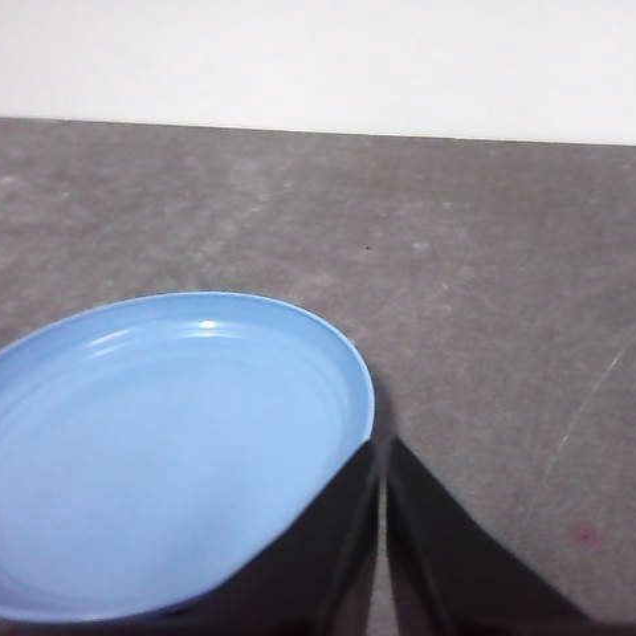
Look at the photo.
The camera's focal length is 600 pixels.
left or right to line up w/ the blue plate at (143, 443)?
Left
Forward gap along the gripper's pointing direction between gripper tips and the blue plate at (143, 443)?
5.6 in
